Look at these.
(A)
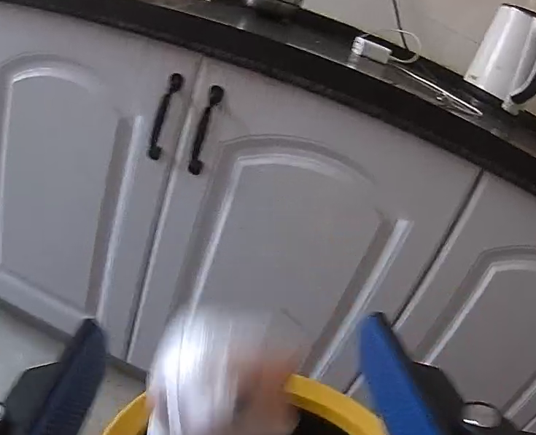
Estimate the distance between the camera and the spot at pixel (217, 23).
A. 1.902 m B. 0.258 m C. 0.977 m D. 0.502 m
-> D
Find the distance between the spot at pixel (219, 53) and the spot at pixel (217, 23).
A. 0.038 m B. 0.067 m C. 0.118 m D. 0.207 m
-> A
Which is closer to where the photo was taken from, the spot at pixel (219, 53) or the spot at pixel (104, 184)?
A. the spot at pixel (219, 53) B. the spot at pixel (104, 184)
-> A
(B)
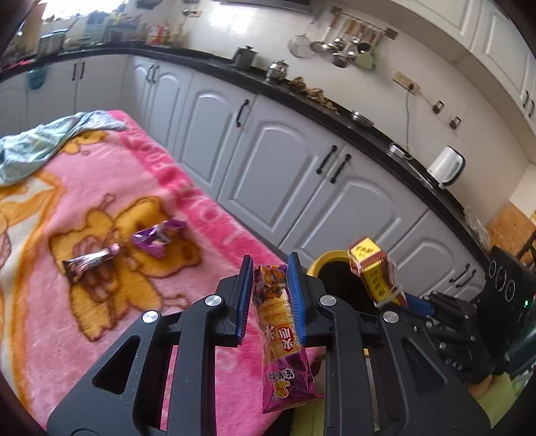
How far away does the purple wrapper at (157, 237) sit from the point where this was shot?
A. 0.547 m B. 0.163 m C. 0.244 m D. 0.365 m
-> C
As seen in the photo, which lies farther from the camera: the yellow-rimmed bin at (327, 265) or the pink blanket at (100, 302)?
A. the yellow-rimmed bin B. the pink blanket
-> A
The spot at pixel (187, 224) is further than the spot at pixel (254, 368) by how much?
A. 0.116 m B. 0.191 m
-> A
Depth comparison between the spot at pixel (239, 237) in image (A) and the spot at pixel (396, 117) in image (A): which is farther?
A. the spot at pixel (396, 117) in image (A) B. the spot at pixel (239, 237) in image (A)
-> B
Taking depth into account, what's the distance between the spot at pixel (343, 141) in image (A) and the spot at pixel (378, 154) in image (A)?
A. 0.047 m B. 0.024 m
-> A
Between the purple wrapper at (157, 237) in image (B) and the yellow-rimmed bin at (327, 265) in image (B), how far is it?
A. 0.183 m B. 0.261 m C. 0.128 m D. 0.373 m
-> D
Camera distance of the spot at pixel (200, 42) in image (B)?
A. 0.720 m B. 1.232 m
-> B
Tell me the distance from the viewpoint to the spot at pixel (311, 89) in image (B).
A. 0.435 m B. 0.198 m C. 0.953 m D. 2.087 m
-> C
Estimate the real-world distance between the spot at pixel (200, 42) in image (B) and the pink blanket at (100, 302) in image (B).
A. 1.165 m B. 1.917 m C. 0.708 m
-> B
